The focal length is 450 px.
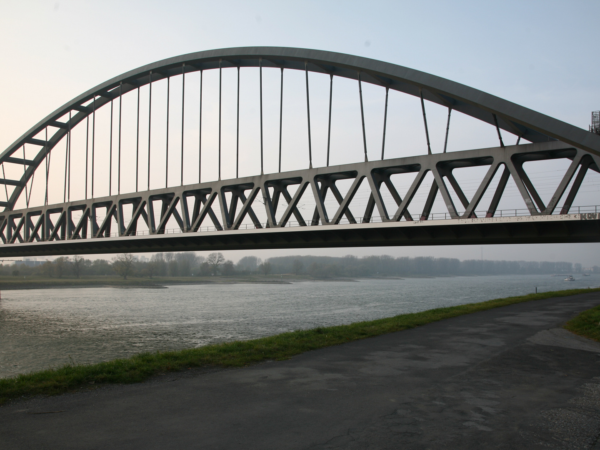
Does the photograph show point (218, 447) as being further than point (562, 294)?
No

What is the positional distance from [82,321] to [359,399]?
35.2m

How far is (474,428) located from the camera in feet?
19.3

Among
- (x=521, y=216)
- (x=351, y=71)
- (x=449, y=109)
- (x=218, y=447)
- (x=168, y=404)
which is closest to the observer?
(x=218, y=447)

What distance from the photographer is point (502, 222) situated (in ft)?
61.3

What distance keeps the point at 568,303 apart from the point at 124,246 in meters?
32.6

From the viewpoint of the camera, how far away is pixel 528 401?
7.01m

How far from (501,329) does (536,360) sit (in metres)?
5.30

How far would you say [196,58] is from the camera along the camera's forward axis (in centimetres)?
3747

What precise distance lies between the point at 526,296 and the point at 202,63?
106ft

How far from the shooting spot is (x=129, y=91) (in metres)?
46.8

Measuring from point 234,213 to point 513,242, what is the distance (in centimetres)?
1782

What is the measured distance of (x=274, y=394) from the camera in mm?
7638

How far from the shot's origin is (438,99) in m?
23.4

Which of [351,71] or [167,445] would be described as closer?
[167,445]

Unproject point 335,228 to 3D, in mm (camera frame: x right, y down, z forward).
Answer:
(1853, 162, 22985)

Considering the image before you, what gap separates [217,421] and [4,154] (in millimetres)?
62520

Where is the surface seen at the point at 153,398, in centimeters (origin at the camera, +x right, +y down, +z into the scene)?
(-243, 289, 749)

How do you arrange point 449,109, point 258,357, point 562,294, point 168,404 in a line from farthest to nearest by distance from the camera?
point 562,294 > point 449,109 > point 258,357 > point 168,404

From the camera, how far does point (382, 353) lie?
11.3m

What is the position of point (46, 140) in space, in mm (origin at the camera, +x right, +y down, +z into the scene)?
(-32099, -10697, 57553)

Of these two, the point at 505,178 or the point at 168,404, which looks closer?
the point at 168,404

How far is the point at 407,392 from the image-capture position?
7.63 metres
